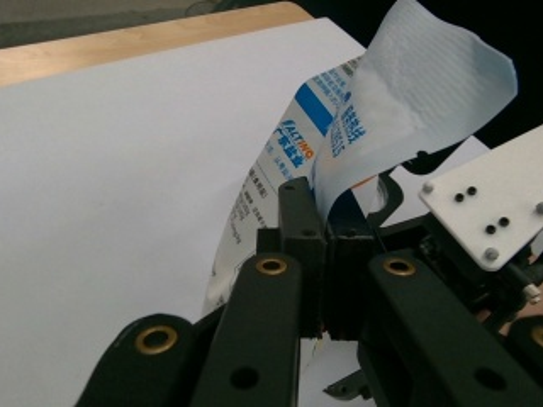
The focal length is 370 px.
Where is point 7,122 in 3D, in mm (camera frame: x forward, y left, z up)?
(326, 234, 71)

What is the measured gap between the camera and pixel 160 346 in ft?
0.190

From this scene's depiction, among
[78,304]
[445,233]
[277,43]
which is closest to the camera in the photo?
[445,233]

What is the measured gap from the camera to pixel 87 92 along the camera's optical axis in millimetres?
376

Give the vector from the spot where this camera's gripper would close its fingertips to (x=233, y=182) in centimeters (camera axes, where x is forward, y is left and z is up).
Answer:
(25.6, 4.9, 2.3)

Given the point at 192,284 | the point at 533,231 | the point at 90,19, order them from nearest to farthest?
the point at 533,231 < the point at 192,284 < the point at 90,19

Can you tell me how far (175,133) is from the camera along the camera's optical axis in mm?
381

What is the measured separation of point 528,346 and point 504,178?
147 millimetres

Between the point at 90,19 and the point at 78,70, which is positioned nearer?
the point at 78,70

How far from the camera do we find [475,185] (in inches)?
7.12

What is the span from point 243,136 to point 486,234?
0.289 metres

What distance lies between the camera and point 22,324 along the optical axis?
24.0 centimetres

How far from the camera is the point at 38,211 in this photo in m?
0.288

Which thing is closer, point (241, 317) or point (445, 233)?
point (241, 317)

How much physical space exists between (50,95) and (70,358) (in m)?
0.254

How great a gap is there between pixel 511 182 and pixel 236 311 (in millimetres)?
169

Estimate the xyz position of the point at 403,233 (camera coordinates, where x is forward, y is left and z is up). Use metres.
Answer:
(0.231, -0.083, -0.019)

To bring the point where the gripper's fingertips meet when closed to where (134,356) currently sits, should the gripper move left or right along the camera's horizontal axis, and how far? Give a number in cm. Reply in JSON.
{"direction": "left", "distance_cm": 3.1}

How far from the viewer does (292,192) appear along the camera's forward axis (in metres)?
0.107

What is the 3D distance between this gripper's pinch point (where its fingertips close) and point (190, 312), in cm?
20.0

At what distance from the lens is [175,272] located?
0.294 m

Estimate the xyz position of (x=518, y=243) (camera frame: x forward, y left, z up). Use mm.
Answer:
(162, -110, -18)

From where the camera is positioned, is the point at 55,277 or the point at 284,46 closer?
the point at 55,277

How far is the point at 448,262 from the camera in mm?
199

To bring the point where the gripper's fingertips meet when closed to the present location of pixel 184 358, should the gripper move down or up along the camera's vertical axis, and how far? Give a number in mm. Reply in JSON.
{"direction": "down", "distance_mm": 21}

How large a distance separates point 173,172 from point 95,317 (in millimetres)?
148

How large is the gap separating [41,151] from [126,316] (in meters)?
0.168
